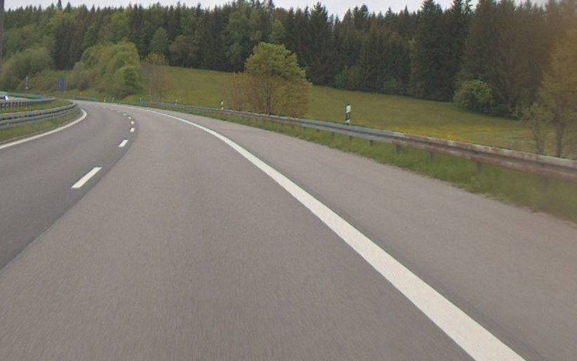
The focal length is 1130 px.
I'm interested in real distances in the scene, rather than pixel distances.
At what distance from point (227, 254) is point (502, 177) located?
10485 mm

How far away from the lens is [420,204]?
17033 millimetres

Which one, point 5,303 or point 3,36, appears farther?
point 3,36

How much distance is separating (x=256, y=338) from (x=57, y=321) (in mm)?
1464

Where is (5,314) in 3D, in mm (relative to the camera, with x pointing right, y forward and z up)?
(-2036, 8153, -919)

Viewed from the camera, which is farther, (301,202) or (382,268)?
(301,202)

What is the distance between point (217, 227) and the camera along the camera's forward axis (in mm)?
13734

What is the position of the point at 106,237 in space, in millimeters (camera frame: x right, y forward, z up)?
(-2047, 12732, -607)

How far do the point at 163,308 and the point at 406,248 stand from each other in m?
4.13

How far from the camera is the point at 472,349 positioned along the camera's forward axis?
23.3 ft

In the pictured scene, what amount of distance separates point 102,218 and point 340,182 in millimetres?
7552

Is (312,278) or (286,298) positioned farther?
(312,278)

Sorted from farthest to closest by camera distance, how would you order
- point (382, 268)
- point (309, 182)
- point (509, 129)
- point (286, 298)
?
1. point (509, 129)
2. point (309, 182)
3. point (382, 268)
4. point (286, 298)

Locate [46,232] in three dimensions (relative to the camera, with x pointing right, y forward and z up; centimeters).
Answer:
(-282, 1316, -58)

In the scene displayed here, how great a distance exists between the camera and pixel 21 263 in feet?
34.9

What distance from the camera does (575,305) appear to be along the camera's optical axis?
8.75 metres

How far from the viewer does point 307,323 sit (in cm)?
789

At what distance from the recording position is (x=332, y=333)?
7641mm

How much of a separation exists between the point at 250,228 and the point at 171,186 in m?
6.35

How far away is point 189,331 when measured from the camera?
25.0 feet

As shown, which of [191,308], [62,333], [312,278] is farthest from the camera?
[312,278]

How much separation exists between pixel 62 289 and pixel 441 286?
3114mm

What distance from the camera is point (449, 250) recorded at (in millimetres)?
11851
